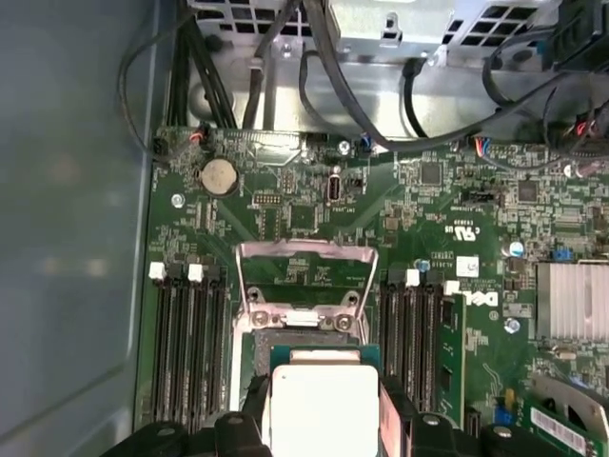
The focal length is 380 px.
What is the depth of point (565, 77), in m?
0.21
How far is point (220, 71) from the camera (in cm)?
24.2
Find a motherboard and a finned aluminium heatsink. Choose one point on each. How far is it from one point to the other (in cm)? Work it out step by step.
Motherboard: pixel (463, 266), depth ≈ 21.7 cm
Finned aluminium heatsink: pixel (572, 289), depth ≈ 20.5 cm
Gap across the image ≈ 5.7 cm
Depth gap = 21.7 − 20.5 = 1.2 cm
Total distance = √(gap across the image² + depth gap²) = √(5.7² + 1.2²) = 5.8 cm
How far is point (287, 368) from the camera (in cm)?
14.9
